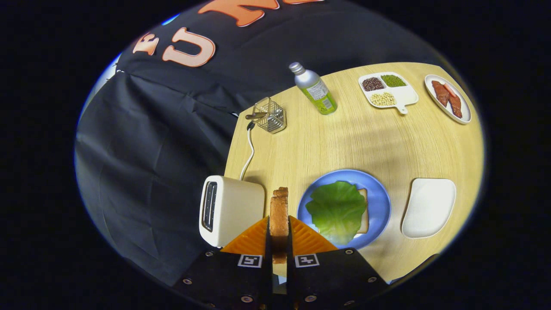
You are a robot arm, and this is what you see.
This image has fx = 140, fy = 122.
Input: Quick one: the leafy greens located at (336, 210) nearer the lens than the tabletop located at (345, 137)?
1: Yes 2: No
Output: 1: Yes
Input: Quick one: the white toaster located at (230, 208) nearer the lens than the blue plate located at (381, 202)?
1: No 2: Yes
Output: 1: No
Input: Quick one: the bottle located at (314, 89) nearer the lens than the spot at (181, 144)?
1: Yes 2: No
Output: 1: Yes
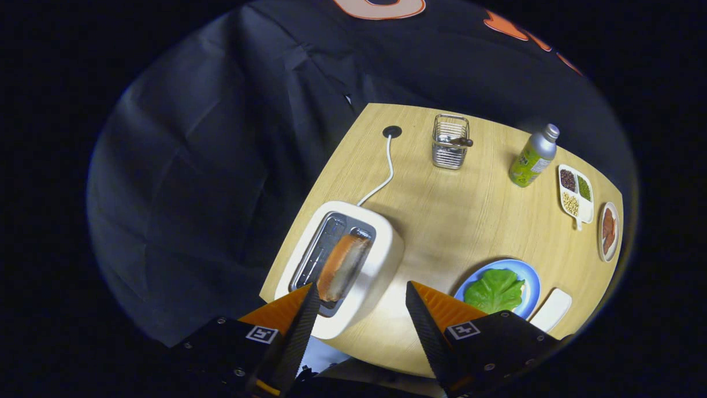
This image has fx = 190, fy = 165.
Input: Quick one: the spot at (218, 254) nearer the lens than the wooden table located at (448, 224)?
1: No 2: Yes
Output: 1: No
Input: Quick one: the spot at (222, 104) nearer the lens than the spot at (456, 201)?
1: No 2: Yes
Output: 1: No
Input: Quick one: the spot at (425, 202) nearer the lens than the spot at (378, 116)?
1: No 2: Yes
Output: 2: Yes
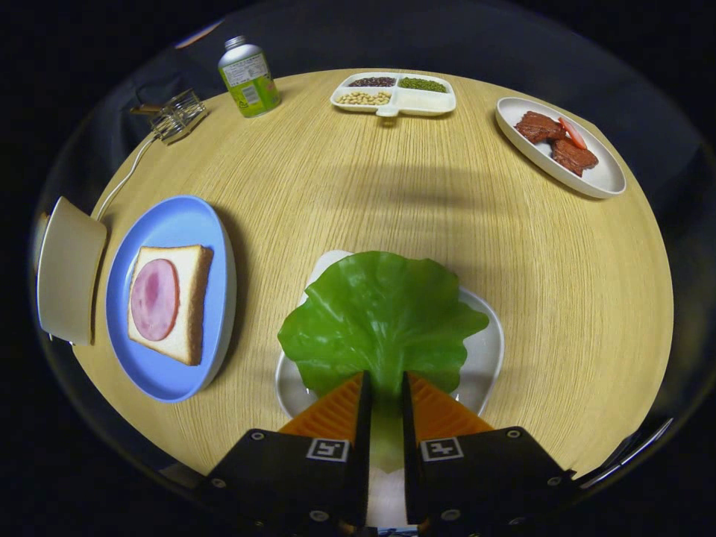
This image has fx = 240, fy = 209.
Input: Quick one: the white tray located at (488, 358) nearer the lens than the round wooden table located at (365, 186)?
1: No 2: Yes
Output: 2: Yes
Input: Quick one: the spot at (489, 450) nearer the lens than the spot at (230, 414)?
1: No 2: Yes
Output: 2: Yes
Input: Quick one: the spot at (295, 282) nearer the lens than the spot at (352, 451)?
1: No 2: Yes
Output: 1: No
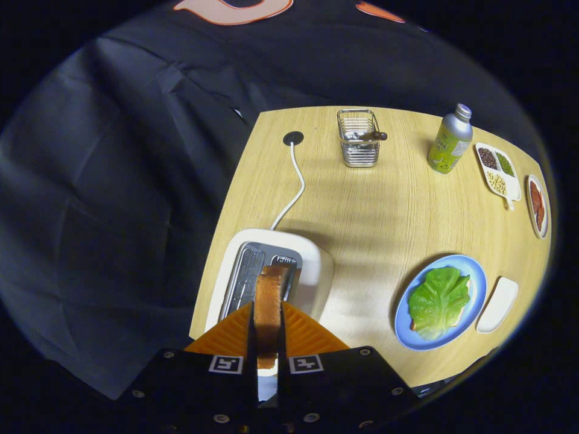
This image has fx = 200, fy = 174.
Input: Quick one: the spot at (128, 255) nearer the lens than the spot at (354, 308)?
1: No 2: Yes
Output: 1: No
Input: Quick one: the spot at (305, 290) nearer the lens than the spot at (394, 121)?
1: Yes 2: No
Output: 1: Yes
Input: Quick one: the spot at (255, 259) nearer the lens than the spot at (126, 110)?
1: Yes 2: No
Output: 1: Yes
